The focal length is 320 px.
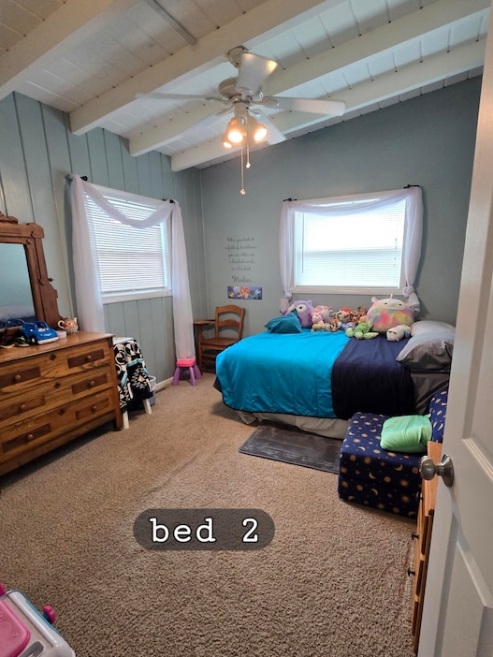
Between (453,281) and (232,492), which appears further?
(453,281)

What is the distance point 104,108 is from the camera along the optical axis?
253 cm

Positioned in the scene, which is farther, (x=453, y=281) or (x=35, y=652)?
(x=453, y=281)

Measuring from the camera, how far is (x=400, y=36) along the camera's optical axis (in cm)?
209

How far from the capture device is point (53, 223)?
108 inches

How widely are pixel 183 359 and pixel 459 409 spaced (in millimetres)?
3478

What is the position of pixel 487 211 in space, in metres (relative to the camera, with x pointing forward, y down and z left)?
(0.62, -0.22, -0.46)

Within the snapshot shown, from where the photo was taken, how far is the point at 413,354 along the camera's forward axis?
2.23m

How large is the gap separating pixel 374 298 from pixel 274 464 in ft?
7.32

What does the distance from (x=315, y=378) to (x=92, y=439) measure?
1883mm

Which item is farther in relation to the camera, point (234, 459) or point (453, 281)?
point (453, 281)

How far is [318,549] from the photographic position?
1548 mm

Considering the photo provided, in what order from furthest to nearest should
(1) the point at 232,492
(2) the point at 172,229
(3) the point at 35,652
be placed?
(2) the point at 172,229, (1) the point at 232,492, (3) the point at 35,652

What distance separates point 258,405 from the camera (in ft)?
8.97

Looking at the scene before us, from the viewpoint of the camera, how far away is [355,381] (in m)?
2.34

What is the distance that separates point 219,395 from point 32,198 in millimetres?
2413

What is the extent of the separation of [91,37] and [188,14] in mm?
598

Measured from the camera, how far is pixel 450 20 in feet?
6.45

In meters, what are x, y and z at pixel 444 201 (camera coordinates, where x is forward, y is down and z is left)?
(3.18, -1.24, -1.95)

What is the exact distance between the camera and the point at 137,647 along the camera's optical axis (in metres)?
1.18

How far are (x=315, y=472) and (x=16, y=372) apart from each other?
6.62 feet

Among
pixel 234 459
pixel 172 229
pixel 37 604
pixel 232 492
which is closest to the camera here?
pixel 37 604

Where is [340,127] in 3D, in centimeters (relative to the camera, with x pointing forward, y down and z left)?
(350, -214, -101)
